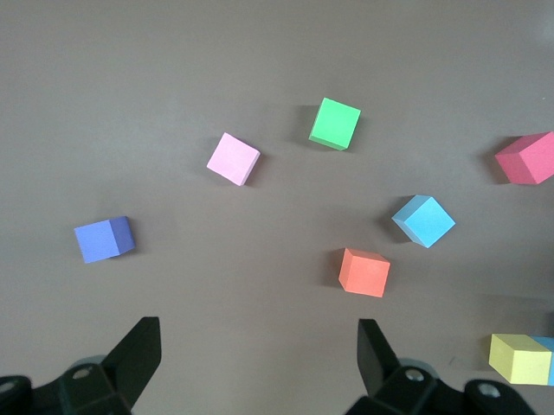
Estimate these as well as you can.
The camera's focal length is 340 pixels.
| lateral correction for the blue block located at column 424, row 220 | 24.0 cm right. |
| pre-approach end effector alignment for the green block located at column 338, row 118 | 10.0 cm right, then 17.3 cm up. |
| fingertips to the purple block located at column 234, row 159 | 6.2 cm left, then 11.1 cm up, then 37.2 cm forward. |
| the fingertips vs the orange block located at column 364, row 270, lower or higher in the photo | Lower. |
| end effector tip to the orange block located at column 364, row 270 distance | 40.6 cm. |
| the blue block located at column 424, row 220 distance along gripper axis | 37.1 cm. |
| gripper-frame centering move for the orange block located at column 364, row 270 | 14.7 cm right, then 6.6 cm down. |
